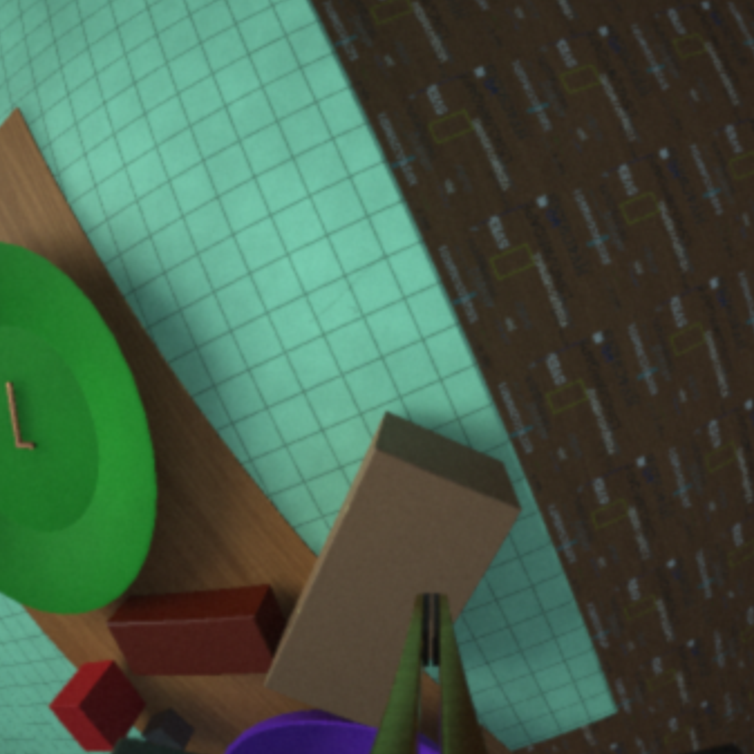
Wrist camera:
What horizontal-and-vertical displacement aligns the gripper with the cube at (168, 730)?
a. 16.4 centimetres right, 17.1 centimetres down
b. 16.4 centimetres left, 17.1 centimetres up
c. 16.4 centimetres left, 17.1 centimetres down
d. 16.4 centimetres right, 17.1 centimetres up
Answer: c
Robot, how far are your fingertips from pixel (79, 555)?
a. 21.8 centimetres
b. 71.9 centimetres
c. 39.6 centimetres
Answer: a
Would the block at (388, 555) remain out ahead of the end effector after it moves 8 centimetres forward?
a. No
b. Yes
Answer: a
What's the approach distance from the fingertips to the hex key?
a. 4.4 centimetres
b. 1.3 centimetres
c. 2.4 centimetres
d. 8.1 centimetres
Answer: d
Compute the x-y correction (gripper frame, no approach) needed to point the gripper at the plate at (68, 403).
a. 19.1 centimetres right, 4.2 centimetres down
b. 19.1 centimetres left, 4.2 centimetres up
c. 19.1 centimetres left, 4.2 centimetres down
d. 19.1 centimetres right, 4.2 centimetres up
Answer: b
